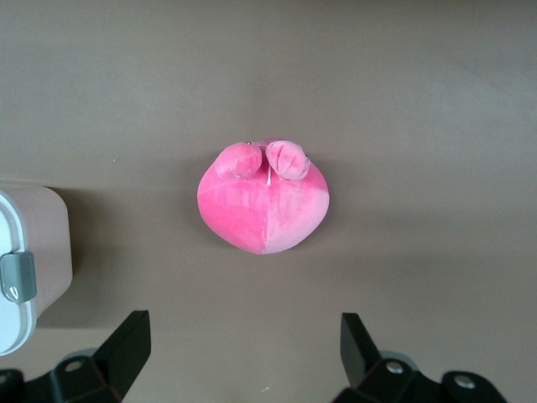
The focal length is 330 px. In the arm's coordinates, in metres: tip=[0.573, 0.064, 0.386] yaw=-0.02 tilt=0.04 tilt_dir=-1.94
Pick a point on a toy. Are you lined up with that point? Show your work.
Toy: at (264, 199)
Where the gripper would land: (262, 220)
Error right in the image ≈ 0.003 m
Error up in the image ≈ 0.027 m
Image right, in the arm's axes = (cos(yaw), sin(yaw)) = (cos(-0.02), sin(-0.02)) = (1.000, -0.020)
Image up, in the arm's axes = (-sin(yaw), cos(yaw)) = (0.020, 1.000)
Move = error right × image right + error up × image up = 0.003 × (1.000, -0.020) + 0.027 × (0.020, 1.000) = (0.004, 0.027) m
Goal = tip + move = (0.573, 0.064) + (0.004, 0.027) = (0.577, 0.091) m
Distance to move = √(0.004² + 0.027²) = 0.027 m
Lined up (within 0.02 m)? 0.027 ≥ 0.02, so no
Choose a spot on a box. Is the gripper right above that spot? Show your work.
Box: at (29, 269)
Where the gripper would land: (262, 220)
Error right in the image ≈ -0.304 m
Error up in the image ≈ -0.061 m
Image right, in the arm's axes = (cos(yaw), sin(yaw)) = (cos(-0.02), sin(-0.02)) = (1.000, -0.020)
Image up, in the arm's axes = (-sin(yaw), cos(yaw)) = (0.020, 1.000)
Move = error right × image right + error up × image up = -0.304 × (1.000, -0.020) + (-0.061) × (0.020, 1.000) = (-0.305, -0.055) m
Goal = tip + move = (0.573, 0.064) + (-0.305, -0.055) = (0.268, 0.009) m
Distance to move = √((-0.305)² + (-0.055)²) = 0.310 m
Lined up (within 0.02 m)? 0.310 ≥ 0.02, so no
